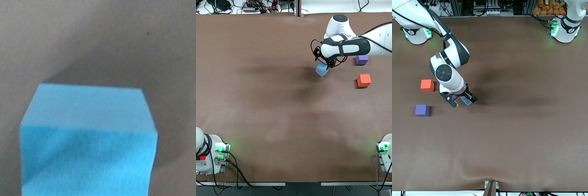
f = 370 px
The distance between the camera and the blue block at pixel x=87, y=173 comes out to 0.146 m.
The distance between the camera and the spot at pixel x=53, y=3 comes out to 0.191 m.
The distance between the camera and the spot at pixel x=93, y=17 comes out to 0.193 m.
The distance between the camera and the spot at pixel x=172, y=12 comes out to 0.193 m.
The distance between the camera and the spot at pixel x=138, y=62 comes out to 0.202 m.
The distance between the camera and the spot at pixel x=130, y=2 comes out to 0.191 m.
